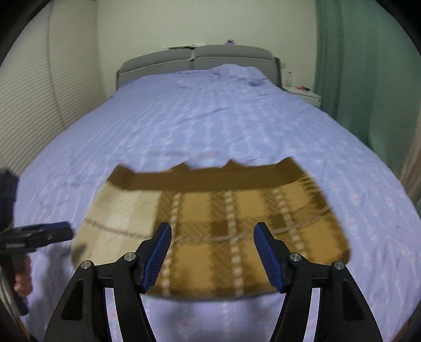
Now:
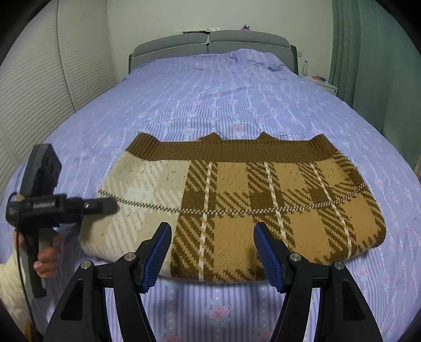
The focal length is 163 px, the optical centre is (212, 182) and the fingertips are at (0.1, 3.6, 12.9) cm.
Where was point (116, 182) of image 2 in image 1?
[99, 211]
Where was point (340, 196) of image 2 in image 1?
[301, 221]
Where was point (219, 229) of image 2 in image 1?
[182, 254]
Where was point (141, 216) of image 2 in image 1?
[119, 242]
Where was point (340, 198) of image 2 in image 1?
[300, 222]
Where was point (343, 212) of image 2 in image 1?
[303, 236]
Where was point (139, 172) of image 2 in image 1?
[118, 202]
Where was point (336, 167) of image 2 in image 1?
[300, 191]
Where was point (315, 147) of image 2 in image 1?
[280, 172]
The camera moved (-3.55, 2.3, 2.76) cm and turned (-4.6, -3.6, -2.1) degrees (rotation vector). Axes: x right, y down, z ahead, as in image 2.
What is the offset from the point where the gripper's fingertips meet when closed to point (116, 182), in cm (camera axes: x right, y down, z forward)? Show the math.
In image 1: (99, 211)
Lens distortion: too large to triangulate
Estimated depth: about 20.0 cm
Right of the camera: about -13.4 cm
Down from the camera: about 0.1 cm
Offset = (right, down, depth) - fingertips = (-13.4, 0.1, 20.0) - (0.1, 3.6, 12.9) = (-13.5, -3.5, 7.1) cm
Is that point where the fingertips would close? no
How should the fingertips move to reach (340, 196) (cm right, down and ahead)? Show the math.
In image 1: (301, 221)
Lens distortion: too large to triangulate
Estimated depth: about 17.2 cm
Right of the camera: about 17.5 cm
Down from the camera: about 2.0 cm
Offset = (right, down, depth) - fingertips = (17.5, 2.0, 17.2) - (0.1, 3.6, 12.9) = (17.4, -1.6, 4.3) cm
Is that point where the fingertips would close? no
